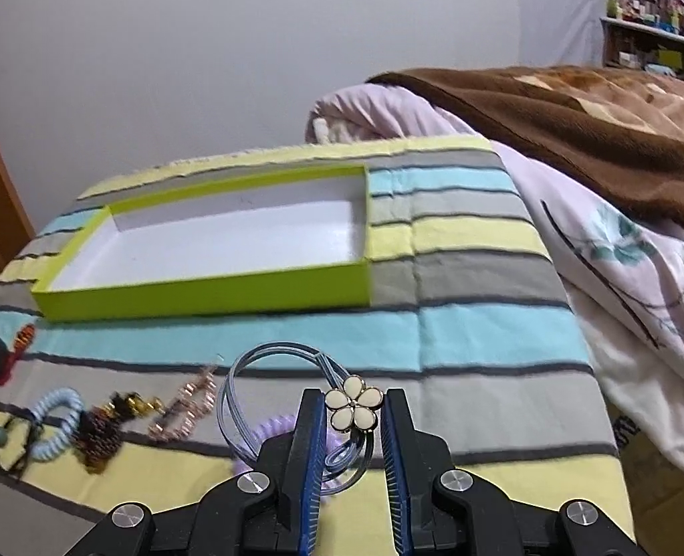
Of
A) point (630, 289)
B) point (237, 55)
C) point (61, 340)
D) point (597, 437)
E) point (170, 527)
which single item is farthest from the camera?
point (237, 55)

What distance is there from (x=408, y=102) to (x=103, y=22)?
1047 mm

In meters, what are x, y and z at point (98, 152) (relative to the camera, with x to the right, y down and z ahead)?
(-0.819, -0.431, 1.170)

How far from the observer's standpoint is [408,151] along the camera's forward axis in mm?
446

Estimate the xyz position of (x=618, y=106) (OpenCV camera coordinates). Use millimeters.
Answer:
(566, -364, 656)

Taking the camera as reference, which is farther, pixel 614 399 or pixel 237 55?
pixel 237 55

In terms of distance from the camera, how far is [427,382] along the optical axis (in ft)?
0.664

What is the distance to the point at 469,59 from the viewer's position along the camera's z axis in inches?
58.44

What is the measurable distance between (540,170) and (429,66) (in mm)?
1216

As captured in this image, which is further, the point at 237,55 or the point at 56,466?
the point at 237,55

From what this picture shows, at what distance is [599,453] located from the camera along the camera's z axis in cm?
15.2

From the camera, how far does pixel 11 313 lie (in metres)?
0.306

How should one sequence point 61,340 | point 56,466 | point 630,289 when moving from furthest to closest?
point 630,289 > point 61,340 > point 56,466

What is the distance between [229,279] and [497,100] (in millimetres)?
568

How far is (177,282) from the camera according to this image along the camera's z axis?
0.248m

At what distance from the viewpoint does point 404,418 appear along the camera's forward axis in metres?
0.100

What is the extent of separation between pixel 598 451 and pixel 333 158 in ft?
1.300

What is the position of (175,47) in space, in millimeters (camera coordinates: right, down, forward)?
(-530, -742, 1089)

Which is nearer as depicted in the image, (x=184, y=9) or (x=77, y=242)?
(x=77, y=242)

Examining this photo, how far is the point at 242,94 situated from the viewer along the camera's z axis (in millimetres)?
1263

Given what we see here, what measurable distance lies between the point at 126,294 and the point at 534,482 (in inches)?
10.58

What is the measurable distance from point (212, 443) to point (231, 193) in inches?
9.82

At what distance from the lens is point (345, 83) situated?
54.11 inches
